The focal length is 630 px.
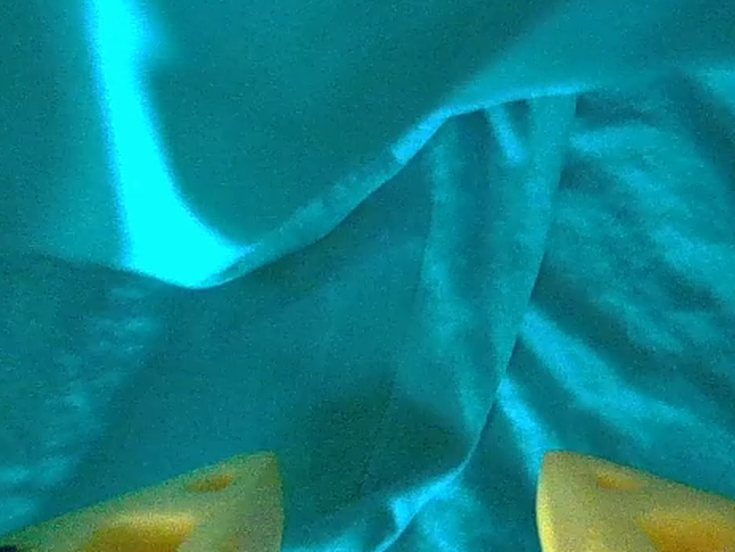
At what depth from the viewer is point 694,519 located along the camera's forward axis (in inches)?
2.74

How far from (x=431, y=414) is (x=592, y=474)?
7.5cm

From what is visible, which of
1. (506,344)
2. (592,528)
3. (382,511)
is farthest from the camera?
(506,344)

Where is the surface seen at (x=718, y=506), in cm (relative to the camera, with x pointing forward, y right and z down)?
(7.0, 4.0, 2.7)

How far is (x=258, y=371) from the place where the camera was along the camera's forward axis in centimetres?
16.4

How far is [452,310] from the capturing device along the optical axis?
166 mm

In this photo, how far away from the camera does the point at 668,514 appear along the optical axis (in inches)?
2.75

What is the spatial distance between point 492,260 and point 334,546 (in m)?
0.08

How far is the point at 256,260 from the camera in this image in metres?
0.18

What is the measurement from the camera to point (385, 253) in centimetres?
17.8

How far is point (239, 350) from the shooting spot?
0.17 metres

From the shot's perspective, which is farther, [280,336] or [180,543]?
[280,336]

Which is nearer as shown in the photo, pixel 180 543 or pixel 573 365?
pixel 180 543

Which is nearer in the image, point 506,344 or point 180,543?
point 180,543

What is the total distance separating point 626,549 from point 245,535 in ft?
0.14

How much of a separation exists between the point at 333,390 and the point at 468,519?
45 mm

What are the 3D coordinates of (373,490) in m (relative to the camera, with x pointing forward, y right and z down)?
(0.144, 0.001, 0.049)

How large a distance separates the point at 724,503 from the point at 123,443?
13.3 cm

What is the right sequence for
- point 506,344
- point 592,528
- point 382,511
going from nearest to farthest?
point 592,528 → point 382,511 → point 506,344

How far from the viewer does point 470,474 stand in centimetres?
14.7

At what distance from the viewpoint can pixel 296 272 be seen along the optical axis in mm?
178

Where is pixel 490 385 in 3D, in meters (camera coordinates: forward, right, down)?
(0.157, 0.031, 0.028)

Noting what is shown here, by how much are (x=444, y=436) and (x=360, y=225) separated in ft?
0.22
